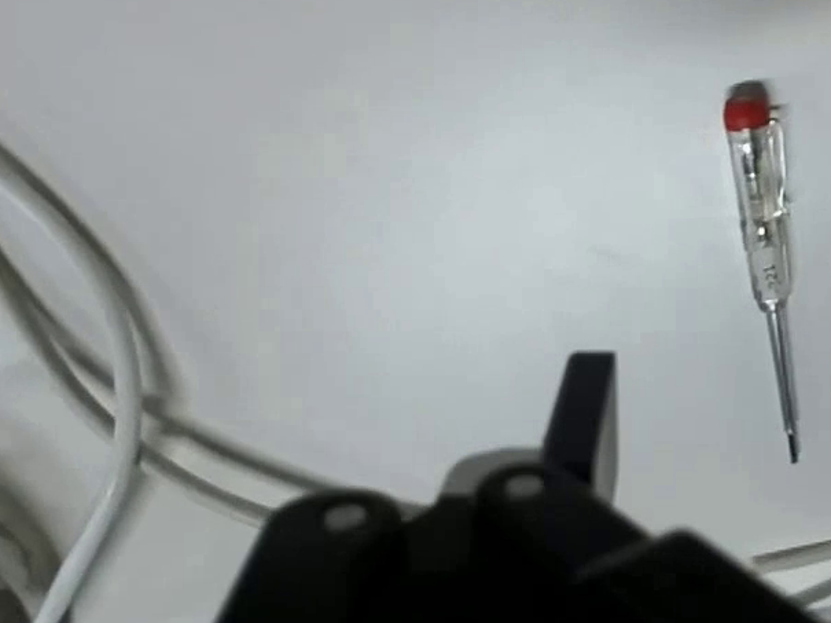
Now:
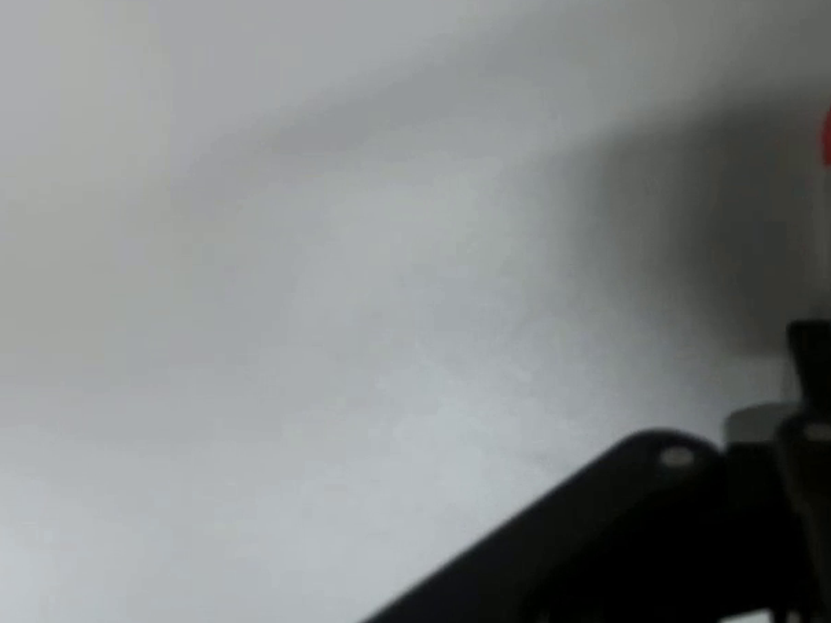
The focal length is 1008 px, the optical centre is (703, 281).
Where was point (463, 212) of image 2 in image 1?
[581, 121]
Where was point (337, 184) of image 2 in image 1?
[521, 99]
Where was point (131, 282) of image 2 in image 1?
[409, 134]
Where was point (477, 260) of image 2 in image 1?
[584, 146]
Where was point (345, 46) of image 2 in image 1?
[537, 34]
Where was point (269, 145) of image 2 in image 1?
[491, 76]
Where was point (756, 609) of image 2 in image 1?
on the gripper
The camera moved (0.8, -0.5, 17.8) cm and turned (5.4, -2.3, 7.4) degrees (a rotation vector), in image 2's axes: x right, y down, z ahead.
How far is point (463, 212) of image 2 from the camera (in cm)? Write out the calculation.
In image 1: (581, 121)
Lens distortion: small
Without the rotation = (581, 121) rotated by (-5.4, 2.3, -7.4) degrees = (610, 232)
Parallax in x = 610 - 463 = 147 px
Pixels from centre = 610 - 703 = -93 px
Depth = (focal length * move right - pixels from centre * move ahead) / parallax = (1008 * 0.8 - (-93) * 17.8) / 147 = (806.4 - (-1655.4)) / 147 = 2461.8 / 147 = 16.7 cm
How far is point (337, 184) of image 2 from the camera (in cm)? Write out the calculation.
In image 1: (521, 99)
Lens distortion: small
Without the rotation = (521, 99) rotated by (-5.4, 2.3, -7.4) degrees = (549, 218)
Parallax in x = 549 - 337 = 212 px
Pixels from centre = 549 - 703 = -154 px
Depth = (focal length * move right - pixels from centre * move ahead) / parallax = (1008 * 0.8 - (-154) * 17.8) / 212 = (806.4 - (-2741.2)) / 212 = 3547.6 / 212 = 16.7 cm
